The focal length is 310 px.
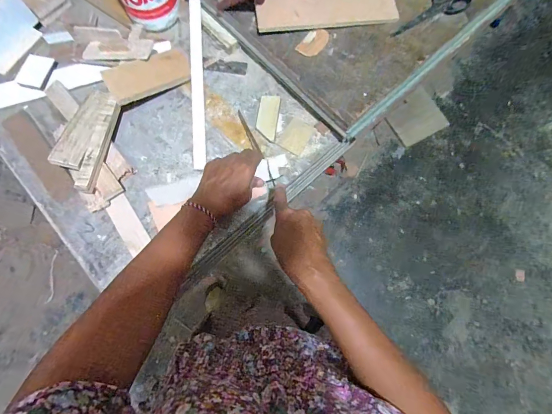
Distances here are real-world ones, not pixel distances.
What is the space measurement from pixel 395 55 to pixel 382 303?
106.5 centimetres

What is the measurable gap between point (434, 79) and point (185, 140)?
62.80 inches

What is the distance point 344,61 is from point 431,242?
1.07 metres

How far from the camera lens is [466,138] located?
1.54 m

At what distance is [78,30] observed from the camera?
0.53 m

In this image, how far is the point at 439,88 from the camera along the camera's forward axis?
1651 mm

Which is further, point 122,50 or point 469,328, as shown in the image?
point 469,328

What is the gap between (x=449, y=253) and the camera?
1.33 metres

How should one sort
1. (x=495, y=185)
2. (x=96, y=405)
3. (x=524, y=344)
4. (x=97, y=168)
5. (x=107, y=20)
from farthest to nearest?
(x=495, y=185) > (x=524, y=344) > (x=107, y=20) > (x=97, y=168) > (x=96, y=405)

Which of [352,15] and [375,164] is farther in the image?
[375,164]

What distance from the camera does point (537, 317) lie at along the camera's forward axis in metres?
1.30

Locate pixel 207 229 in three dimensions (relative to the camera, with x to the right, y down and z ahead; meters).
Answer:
(-0.079, 0.026, 0.353)

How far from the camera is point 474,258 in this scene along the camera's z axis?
4.478 feet

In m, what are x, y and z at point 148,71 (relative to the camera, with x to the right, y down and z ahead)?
(-0.218, -0.232, 0.525)

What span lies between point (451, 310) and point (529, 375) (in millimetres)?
372

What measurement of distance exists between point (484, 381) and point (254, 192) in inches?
53.23

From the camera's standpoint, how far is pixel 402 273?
130.6 cm

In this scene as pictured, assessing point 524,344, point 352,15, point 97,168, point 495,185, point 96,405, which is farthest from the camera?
point 495,185

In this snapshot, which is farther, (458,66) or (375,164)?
(458,66)

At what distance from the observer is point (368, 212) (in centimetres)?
139.7

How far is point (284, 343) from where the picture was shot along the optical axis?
0.34m

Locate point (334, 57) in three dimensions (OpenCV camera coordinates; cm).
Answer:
(9.7, -24.7, 51.1)

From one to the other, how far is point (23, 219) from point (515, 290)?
2.15m
